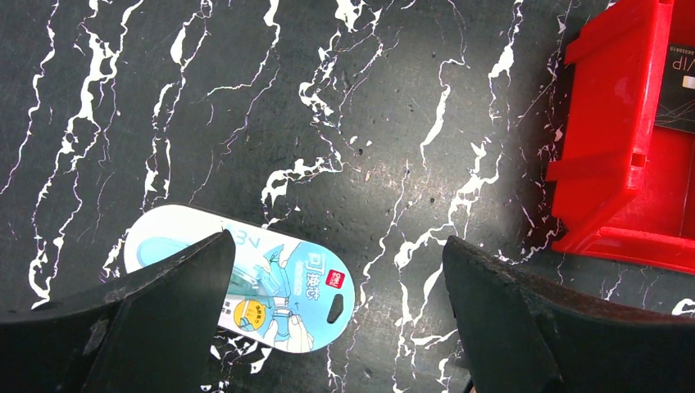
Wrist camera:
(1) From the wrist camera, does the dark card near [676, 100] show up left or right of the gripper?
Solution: The dark card near [676, 100]? right.
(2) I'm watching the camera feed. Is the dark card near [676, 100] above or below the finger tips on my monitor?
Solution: In the image, the dark card near [676, 100] is above the finger tips.
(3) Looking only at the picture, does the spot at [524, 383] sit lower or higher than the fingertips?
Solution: In the picture, the spot at [524, 383] appears lower than the fingertips.
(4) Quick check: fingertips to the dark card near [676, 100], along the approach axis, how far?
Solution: I'd say 13.9 cm.
